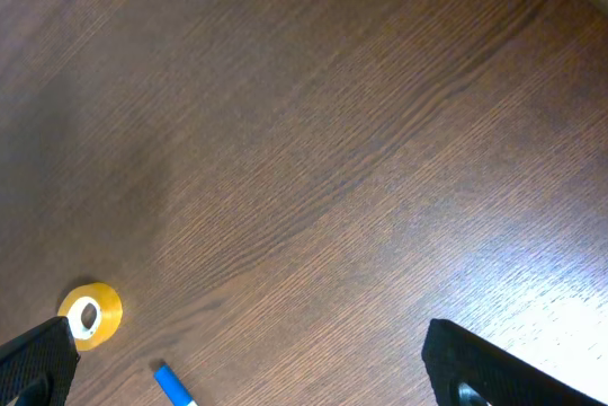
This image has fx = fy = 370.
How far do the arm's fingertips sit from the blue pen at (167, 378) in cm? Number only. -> 25.6
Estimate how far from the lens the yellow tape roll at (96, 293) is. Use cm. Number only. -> 32.1
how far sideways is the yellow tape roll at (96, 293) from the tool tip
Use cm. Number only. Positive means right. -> -13.9
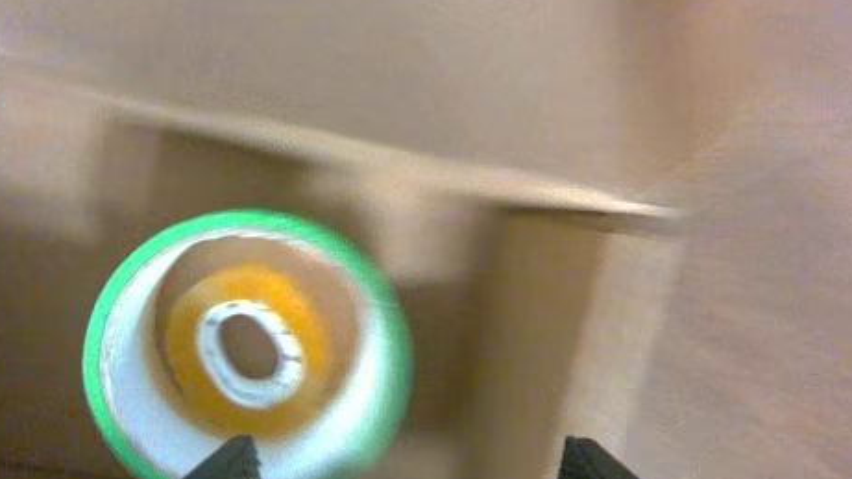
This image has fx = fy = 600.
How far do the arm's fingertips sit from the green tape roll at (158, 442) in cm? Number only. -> 11.9
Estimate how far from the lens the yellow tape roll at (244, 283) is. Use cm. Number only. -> 21.7
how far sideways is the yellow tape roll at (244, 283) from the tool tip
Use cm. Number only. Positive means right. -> -6.2
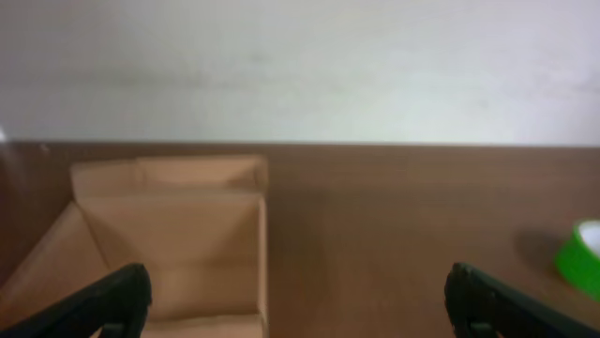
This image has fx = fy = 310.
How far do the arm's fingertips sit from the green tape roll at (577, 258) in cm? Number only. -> 44.0
